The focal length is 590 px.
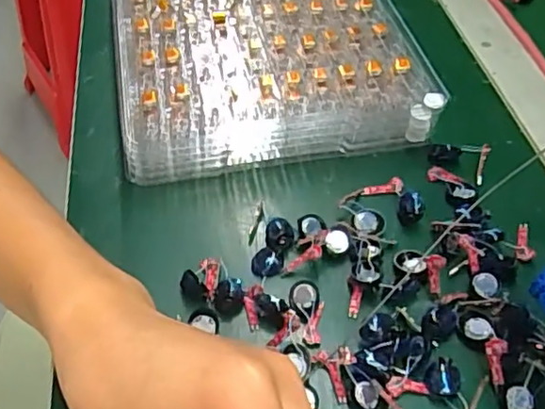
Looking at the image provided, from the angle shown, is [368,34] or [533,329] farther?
[368,34]

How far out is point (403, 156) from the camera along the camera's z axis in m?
0.386

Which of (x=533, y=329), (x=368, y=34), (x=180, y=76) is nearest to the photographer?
(x=533, y=329)

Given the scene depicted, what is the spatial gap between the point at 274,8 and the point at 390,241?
19.7cm

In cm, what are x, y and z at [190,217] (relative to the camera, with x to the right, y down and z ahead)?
(-5.1, 0.7, 36.0)

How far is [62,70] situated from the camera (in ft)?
4.101

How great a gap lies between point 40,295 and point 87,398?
0.055 metres

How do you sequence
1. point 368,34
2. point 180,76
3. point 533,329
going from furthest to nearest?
point 368,34 → point 180,76 → point 533,329

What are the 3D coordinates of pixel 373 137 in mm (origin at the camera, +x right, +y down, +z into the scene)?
(62, -43, 380)

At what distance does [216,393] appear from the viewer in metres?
0.194

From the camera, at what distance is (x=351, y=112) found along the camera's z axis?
0.374 meters

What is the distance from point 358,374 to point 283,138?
0.489 ft

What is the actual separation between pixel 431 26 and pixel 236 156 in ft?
0.768

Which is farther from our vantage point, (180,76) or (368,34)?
(368,34)

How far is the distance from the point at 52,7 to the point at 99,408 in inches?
44.20

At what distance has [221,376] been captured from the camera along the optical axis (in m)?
0.197

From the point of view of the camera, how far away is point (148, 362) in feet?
0.693

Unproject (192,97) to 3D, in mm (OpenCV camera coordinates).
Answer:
(-50, -66, 361)

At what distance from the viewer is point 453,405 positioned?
0.938 feet

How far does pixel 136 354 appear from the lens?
0.215 metres

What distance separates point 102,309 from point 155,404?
0.165ft

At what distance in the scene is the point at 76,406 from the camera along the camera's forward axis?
218 mm
